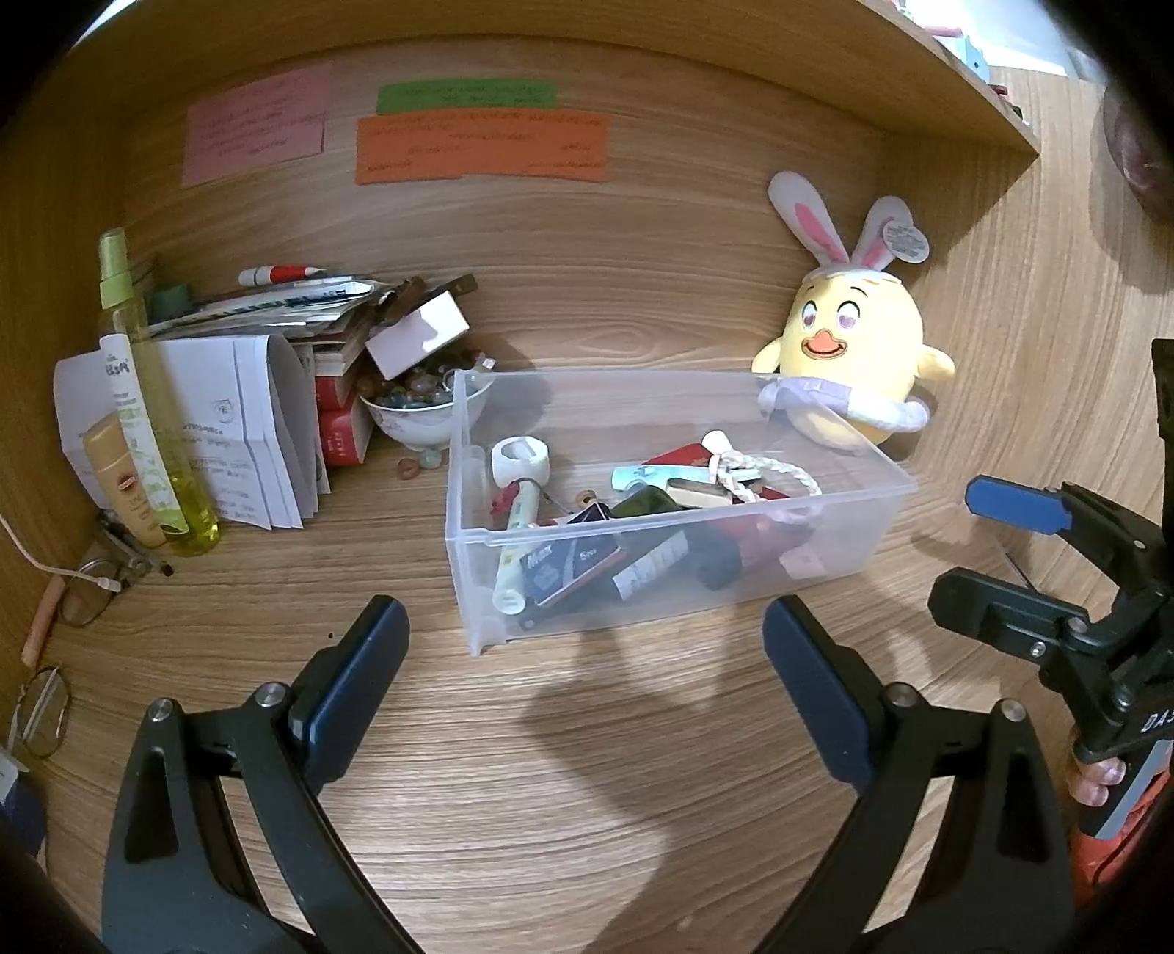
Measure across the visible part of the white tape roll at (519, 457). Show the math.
Real size ~ 3.8 cm
Edges: (491, 464), (550, 460)
Size in pixels = sqrt((550 - 491)**2 + (464 - 460)**2) = 59 px
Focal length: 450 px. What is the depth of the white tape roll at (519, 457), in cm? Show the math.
Distance from the camera = focal length * real size / size in pixels = 450 * 3.8 / 59 = 29.0 cm
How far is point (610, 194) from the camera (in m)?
0.334
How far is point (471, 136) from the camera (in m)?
0.279
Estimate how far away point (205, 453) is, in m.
0.215
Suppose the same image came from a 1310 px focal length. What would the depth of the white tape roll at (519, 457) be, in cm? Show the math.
Distance from the camera = focal length * real size / size in pixels = 1310 * 3.8 / 59 = 84.4 cm
